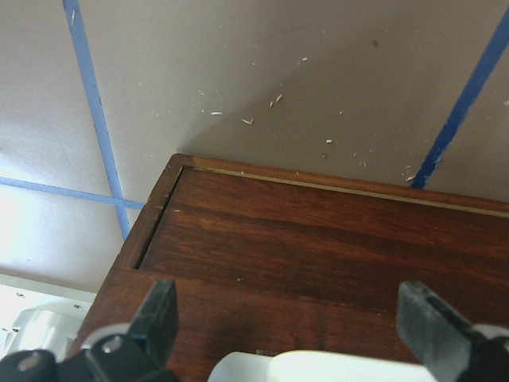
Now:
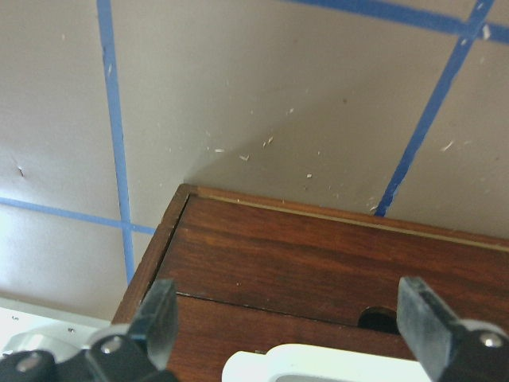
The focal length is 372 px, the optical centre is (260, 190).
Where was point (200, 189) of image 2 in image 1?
[195, 160]
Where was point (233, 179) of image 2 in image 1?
[236, 147]
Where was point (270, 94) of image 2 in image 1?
[276, 35]
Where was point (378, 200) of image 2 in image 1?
[417, 168]
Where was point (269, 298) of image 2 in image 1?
[278, 299]
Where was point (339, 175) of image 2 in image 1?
[366, 139]
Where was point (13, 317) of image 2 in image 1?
[17, 294]
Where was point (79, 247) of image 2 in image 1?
[72, 224]
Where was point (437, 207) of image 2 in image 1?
[491, 176]
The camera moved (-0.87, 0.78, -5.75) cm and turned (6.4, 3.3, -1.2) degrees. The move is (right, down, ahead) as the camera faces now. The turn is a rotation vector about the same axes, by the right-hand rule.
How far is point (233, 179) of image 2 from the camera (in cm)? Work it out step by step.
Match in image 1: (236, 147)
Lens distortion: small
Corrected for the turn = (236, 147) rotated by (-6.4, -3.3, 1.2) degrees = (215, 188)
Disparity in x = 215 - 233 = -18 px
Pixels from centre = 215 - 260 = -45 px
Depth = (focal length × move right - pixels from centre × move ahead) / disparity = (372 × (-0.87) - (-45) × (-5.75)) / (-18) = (-323.64 - 258.75) / (-18) = -582.39 / (-18) = 32.4 cm
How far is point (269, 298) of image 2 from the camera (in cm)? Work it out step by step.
Match in image 1: (278, 299)
Lens distortion: small
Corrected for the turn = (278, 299) rotated by (-6.4, -3.3, 1.2) degrees = (254, 346)
Disparity in y = 346 - 298 = 48 px
Pixels from centre = 346 - 190 = 156 px
Depth = (focal length × move down - pixels from centre × move ahead) / disparity = (372 × 0.78 - 156 × (-5.75)) / 48 = (290.16 - (-897)) / 48 = 1187.16 / 48 = 24.7 cm
